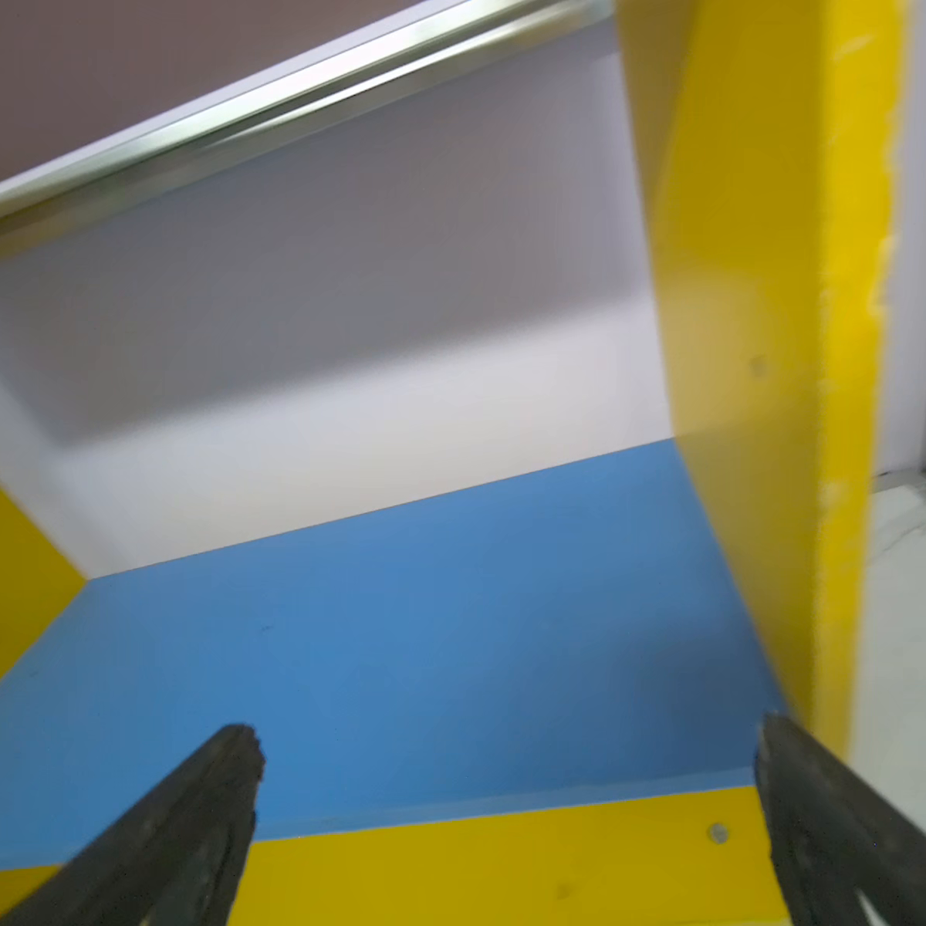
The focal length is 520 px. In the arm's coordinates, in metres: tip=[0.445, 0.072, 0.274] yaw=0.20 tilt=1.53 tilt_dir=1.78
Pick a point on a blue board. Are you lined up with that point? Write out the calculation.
Blue board: pixel (495, 647)
Where the gripper would land if lowered straight down: below the image
Offset right in the image ≈ -0.038 m
Offset up in the image ≈ 0.124 m
Image right, in the arm's axes = (cos(yaw), sin(yaw)) = (cos(0.20), sin(0.20)) = (0.980, 0.199)
Image up, in the arm's axes = (-sin(yaw), cos(yaw)) = (-0.199, 0.980)
Move = offset right · image right + offset up · image up = -0.038 · (0.980, 0.199) + 0.124 · (-0.199, 0.980) = (-0.062, 0.114) m
New position = tip + move = (0.445, 0.072) + (-0.062, 0.114) = (0.383, 0.186) m
Distance to move = √((-0.062)² + 0.114²) = 0.130 m
Lined up (within 0.02 m)? 0.130 ≥ 0.02, so no
